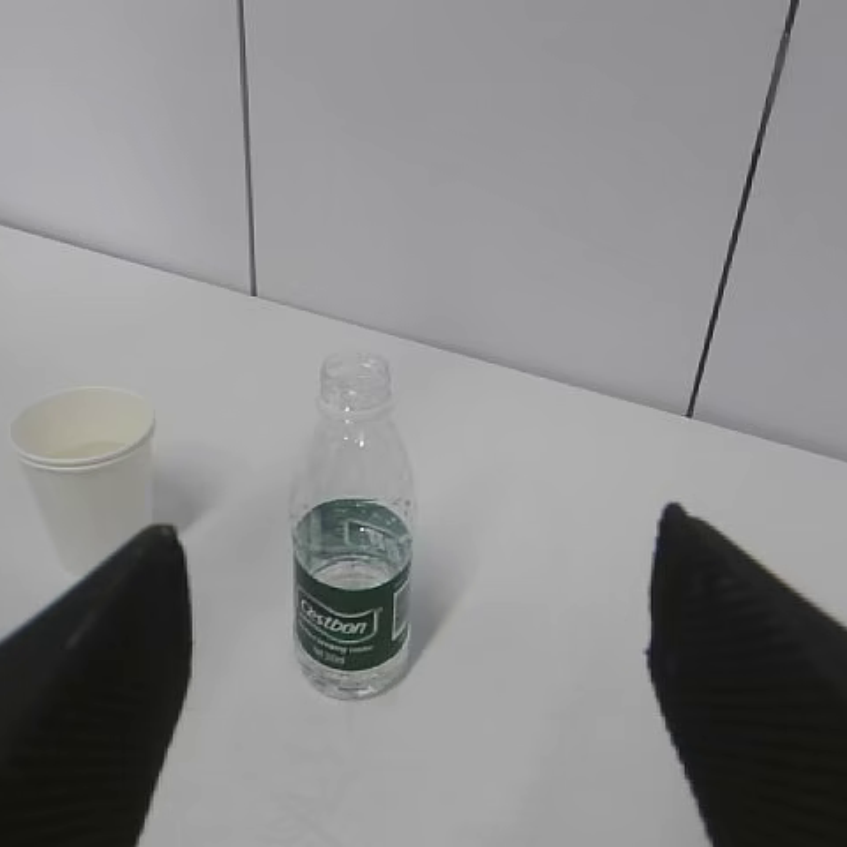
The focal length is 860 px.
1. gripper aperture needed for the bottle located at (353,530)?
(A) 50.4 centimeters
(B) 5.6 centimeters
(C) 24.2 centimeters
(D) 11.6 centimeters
B
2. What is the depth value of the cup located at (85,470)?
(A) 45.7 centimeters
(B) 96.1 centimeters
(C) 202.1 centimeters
A
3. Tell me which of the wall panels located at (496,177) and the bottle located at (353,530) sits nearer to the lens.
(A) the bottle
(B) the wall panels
A
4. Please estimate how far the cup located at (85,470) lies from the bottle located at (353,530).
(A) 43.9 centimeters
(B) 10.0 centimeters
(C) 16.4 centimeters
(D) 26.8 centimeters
C
